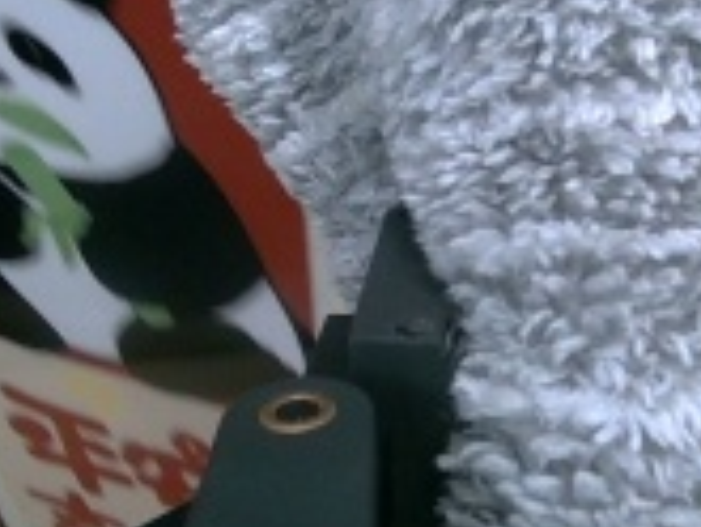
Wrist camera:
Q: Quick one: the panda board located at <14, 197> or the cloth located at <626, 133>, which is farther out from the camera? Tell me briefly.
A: Probably the panda board.
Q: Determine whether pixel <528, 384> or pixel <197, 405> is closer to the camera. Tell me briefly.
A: pixel <528, 384>
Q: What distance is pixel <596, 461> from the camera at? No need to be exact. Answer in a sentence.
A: The camera is 8 cm from pixel <596, 461>.
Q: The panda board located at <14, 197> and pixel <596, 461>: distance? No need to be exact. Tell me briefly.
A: 21 cm
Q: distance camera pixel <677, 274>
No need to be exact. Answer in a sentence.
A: It's 8 cm away.
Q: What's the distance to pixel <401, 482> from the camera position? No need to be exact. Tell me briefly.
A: Close to 8 cm.
